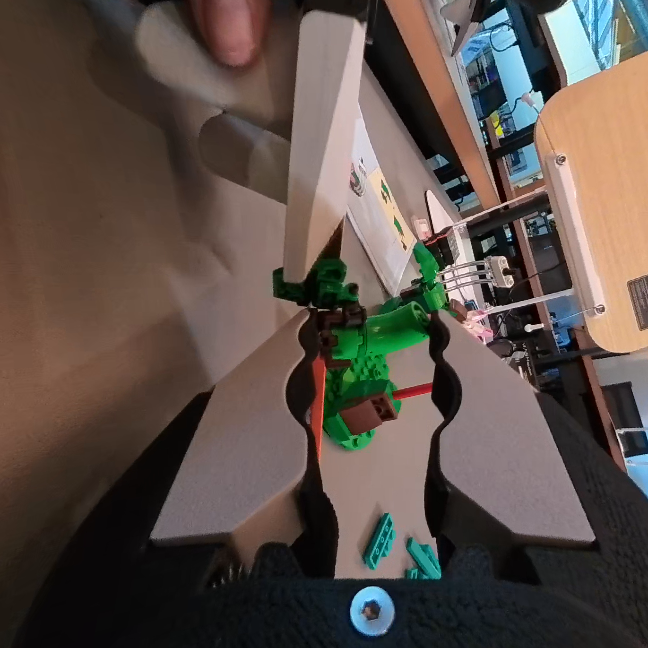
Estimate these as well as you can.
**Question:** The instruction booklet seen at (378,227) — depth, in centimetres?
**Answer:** 33.4

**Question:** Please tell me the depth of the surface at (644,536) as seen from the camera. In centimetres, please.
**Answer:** 5.3

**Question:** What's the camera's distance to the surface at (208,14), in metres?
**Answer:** 0.103

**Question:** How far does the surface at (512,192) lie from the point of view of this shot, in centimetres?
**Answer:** 185.7

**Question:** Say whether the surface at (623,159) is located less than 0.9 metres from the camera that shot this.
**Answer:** Yep.

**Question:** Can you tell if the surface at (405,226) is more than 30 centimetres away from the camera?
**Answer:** Yep.

